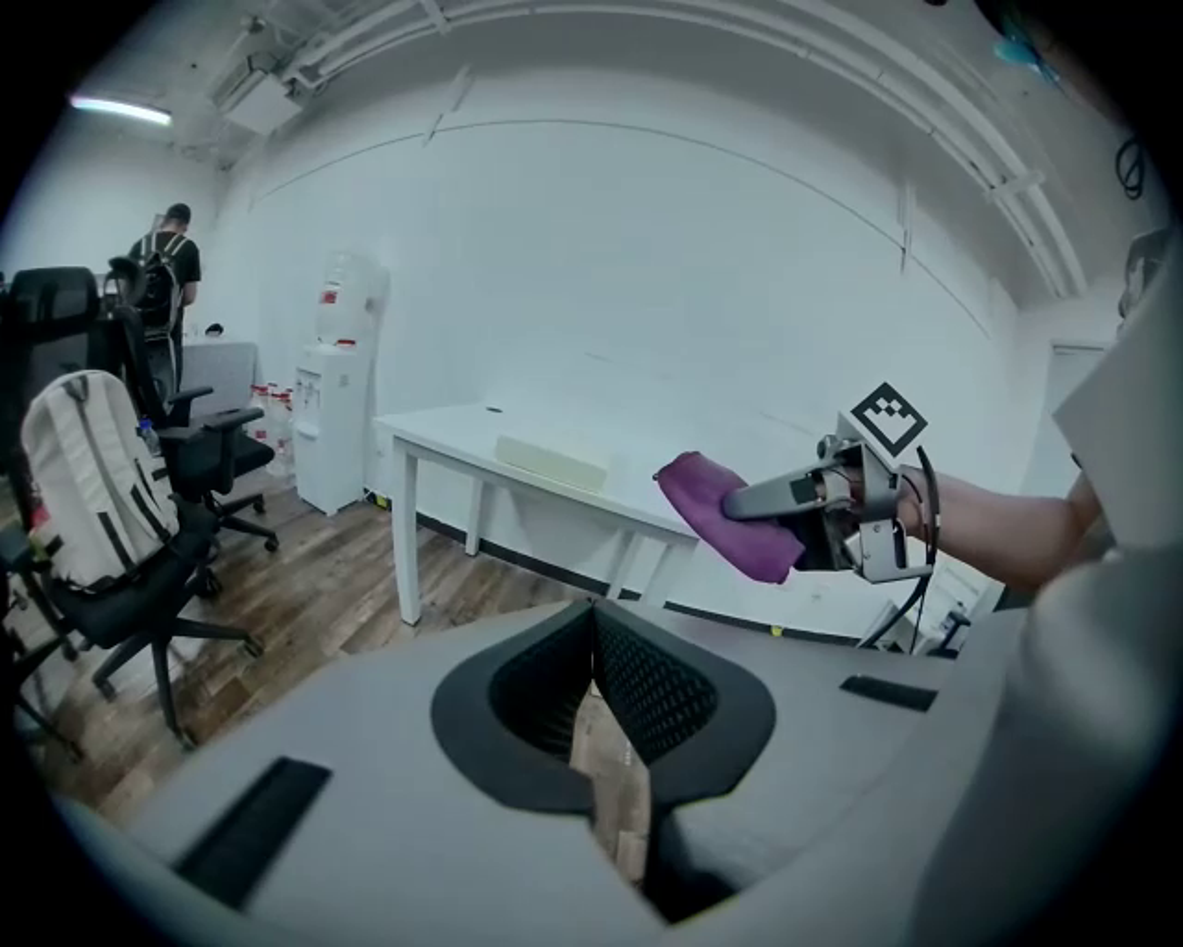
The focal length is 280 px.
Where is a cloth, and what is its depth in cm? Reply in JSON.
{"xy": [721, 522], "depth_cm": 23.5}
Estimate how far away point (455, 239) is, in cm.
100.3
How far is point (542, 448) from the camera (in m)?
0.576
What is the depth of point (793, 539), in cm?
20.8
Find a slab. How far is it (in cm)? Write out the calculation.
Pixel: (549, 461)
Endpoints: (496, 447), (604, 482)
Span in the image = √((604 − 496)² + (482 − 447)²) = 114 px
Real span ≈ 24.4 cm
Depth = focal length × real span / span in the image = 280 × 24.4 / 114 = 59.9 cm
